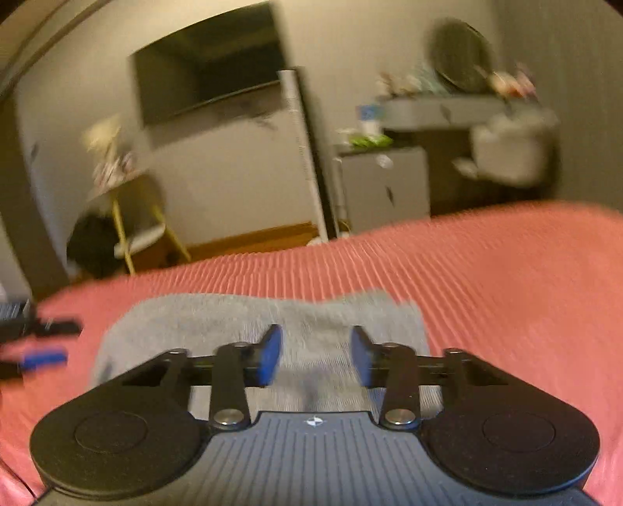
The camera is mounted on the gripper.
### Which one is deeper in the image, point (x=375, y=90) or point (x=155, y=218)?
point (x=155, y=218)

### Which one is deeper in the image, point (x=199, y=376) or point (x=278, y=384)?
point (x=278, y=384)

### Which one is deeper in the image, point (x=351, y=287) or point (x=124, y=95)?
point (x=124, y=95)

